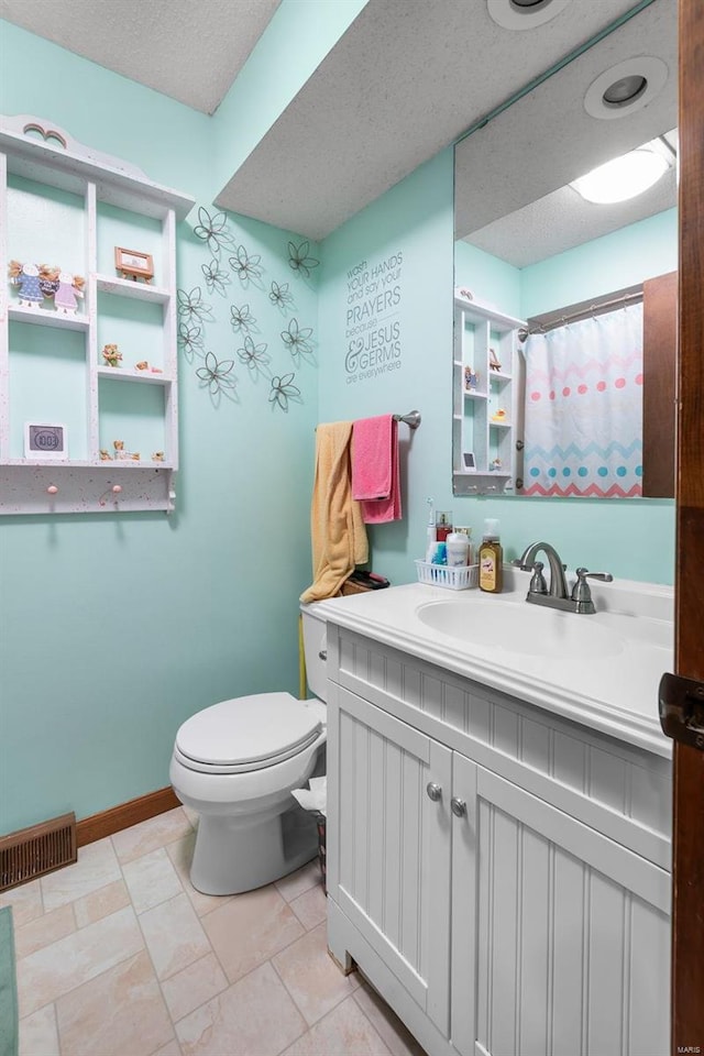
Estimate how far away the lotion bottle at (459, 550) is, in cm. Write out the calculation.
Opposite edges: (455, 529), (455, 567)
Actual size ≈ 10.6 cm
Size in pixels = 567 - 529 = 38 px
Focal length ≈ 470 px
Depth = focal length · actual size / size in pixels = 470 · 10.6 / 38 = 131.1 cm
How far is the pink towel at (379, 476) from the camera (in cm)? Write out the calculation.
Opposite edges: (374, 416), (377, 524)
Actual size ≈ 36.5 cm
Size in pixels = √((377 - 374)² + (524 - 416)²) = 108 px
Depth = focal length · actual size / size in pixels = 470 · 36.5 / 108 = 158.8 cm
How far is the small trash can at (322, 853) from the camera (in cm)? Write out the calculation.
Opposite edges: (321, 811), (324, 893)
Actual size ≈ 24.7 cm
Size in pixels = √((324 - 321)² + (893 - 811)²) = 82 px
Depth = focal length · actual size / size in pixels = 470 · 24.7 / 82 = 141.6 cm
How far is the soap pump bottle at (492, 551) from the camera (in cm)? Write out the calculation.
Opposite edges: (491, 518), (491, 593)
Actual size ≈ 19.8 cm
Size in pixels = 593 - 518 = 75 px
Depth = focal length · actual size / size in pixels = 470 · 19.8 / 75 = 124.1 cm
